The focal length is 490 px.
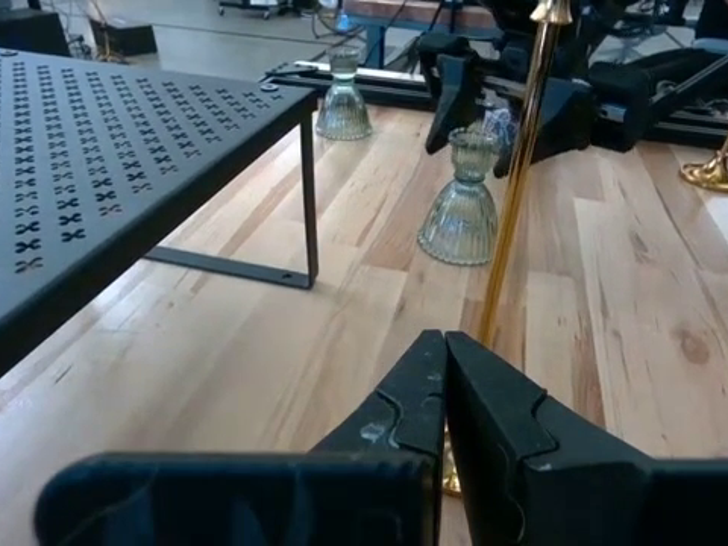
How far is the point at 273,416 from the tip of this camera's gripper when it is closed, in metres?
0.18

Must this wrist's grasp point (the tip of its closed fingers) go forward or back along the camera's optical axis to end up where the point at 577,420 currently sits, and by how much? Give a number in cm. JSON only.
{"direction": "back", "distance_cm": 4.4}

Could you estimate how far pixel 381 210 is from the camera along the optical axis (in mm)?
446

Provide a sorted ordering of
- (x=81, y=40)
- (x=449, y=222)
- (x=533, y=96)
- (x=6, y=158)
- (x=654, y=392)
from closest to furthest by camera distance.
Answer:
(x=533, y=96) < (x=6, y=158) < (x=654, y=392) < (x=449, y=222) < (x=81, y=40)

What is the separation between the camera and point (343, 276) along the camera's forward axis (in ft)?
1.20

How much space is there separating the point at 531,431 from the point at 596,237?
1.322 feet

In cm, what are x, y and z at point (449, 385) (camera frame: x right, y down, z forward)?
(1.5, 2.0, 8.6)

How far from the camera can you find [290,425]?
25.7cm

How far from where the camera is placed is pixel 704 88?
575mm

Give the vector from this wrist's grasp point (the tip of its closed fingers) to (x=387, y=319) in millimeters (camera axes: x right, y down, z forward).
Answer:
(-2, 11, 219)

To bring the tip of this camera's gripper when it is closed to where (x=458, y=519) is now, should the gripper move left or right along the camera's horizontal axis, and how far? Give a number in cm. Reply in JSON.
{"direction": "right", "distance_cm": 2.5}

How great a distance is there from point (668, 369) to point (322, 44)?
457.7 cm

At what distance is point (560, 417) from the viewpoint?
0.07 m

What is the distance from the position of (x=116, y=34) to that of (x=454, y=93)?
13.329 feet

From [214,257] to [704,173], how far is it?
517 millimetres

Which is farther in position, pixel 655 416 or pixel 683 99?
pixel 683 99

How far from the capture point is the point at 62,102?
0.25 metres

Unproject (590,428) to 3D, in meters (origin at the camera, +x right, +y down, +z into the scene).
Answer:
(0.030, 0.020, 0.062)

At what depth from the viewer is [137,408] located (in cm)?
26.5

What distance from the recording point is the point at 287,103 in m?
0.25

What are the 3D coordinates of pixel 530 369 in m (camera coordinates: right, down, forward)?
(0.101, 0.058, 0.290)

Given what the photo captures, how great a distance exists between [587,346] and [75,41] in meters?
4.30

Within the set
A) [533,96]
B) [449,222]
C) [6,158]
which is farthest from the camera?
[449,222]

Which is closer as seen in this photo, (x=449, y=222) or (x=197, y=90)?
(x=197, y=90)

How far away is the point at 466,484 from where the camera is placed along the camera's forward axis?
8.3 centimetres

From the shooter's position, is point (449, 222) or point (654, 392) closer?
point (654, 392)

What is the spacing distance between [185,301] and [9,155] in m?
0.16
